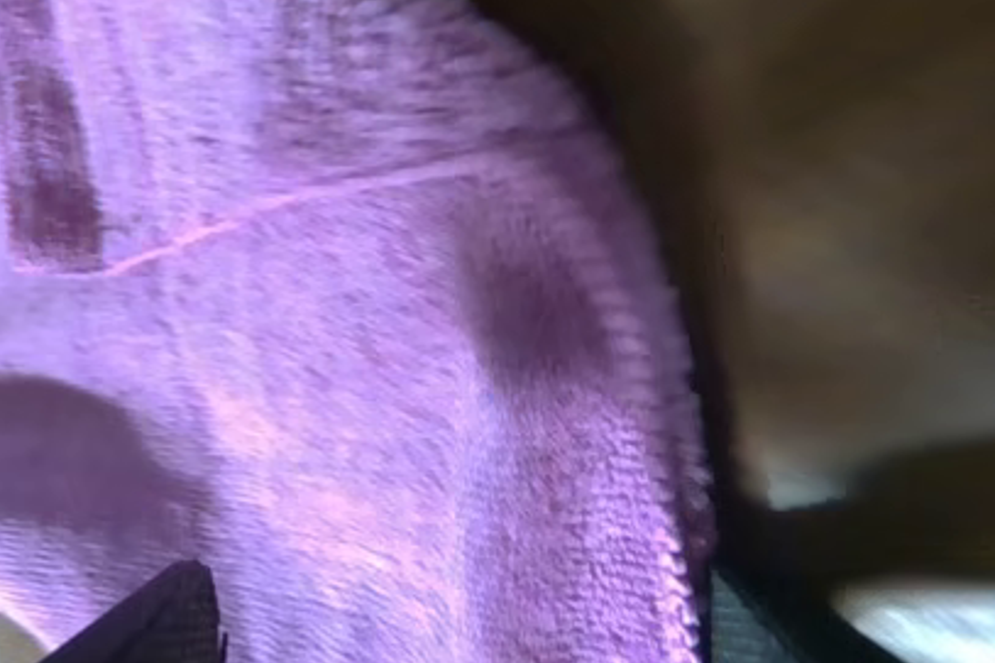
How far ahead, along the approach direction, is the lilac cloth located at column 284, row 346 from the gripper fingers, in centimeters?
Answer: 6.6 cm.
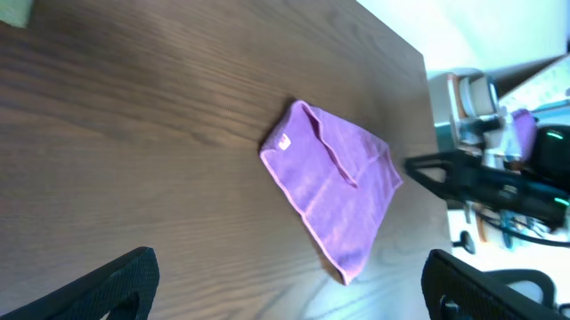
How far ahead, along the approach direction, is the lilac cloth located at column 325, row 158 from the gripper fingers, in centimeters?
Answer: 34.9 cm.
